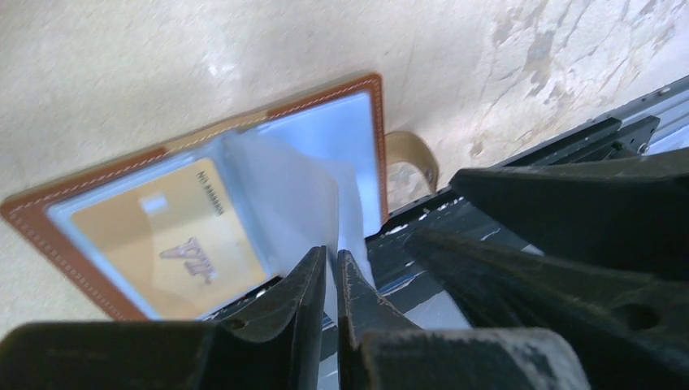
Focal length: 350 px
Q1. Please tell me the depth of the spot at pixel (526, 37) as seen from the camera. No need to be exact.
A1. 22 centimeters

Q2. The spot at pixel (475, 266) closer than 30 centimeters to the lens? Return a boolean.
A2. true

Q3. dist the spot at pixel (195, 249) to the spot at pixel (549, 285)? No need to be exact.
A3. 15 centimeters

